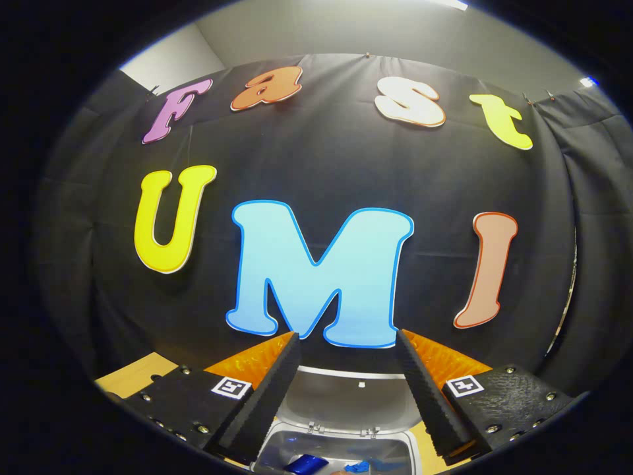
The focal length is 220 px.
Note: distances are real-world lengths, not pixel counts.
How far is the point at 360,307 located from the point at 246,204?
299mm

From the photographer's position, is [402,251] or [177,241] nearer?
[402,251]

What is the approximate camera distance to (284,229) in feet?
1.213

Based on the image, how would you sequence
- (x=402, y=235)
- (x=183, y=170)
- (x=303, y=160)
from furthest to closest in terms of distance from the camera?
(x=183, y=170)
(x=303, y=160)
(x=402, y=235)

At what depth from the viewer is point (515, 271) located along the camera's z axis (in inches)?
12.44

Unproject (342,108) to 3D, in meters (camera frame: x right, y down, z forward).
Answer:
(0.046, -0.336, 0.396)

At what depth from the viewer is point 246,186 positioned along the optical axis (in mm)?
403

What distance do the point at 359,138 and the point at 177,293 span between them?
22.85 inches

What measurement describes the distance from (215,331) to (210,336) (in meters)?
0.031

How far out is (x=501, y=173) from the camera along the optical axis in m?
0.325

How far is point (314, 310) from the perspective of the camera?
346 mm

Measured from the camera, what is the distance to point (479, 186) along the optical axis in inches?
13.09

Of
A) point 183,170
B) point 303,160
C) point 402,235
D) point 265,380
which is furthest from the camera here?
point 183,170

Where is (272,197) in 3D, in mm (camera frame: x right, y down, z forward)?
(-85, -86, 389)

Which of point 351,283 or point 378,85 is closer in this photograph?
point 351,283

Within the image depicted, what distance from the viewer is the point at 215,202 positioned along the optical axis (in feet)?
1.349

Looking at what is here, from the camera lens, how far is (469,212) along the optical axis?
1.087ft

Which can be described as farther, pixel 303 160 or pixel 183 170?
pixel 183 170

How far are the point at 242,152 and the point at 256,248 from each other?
0.244 m

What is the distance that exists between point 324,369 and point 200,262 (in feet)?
1.204

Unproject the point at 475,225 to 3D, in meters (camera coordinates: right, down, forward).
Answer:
(0.308, -0.029, 0.325)

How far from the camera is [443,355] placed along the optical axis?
0.279 feet

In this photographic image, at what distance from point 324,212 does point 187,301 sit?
1.310 feet
